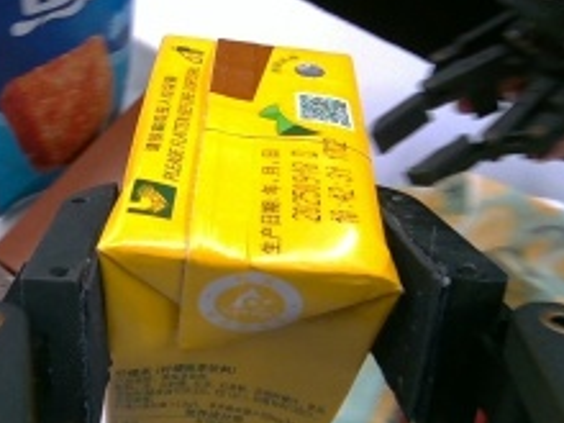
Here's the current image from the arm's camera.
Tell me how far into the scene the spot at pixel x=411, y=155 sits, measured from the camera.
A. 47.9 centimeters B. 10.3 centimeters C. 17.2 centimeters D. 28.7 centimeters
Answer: A
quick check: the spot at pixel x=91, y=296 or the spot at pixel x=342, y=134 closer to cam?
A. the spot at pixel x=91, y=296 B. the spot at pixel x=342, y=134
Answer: A
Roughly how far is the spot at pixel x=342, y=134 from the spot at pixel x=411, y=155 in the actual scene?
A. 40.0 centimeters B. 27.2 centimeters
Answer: A
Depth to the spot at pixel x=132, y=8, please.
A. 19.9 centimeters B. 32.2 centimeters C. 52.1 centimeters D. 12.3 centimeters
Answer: B
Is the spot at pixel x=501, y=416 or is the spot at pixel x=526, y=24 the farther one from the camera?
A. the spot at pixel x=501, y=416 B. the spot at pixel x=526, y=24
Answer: B
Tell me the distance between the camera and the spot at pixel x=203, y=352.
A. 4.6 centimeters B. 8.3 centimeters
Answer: B
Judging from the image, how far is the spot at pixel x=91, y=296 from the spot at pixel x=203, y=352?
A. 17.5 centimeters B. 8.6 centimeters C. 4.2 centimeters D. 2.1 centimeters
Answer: D
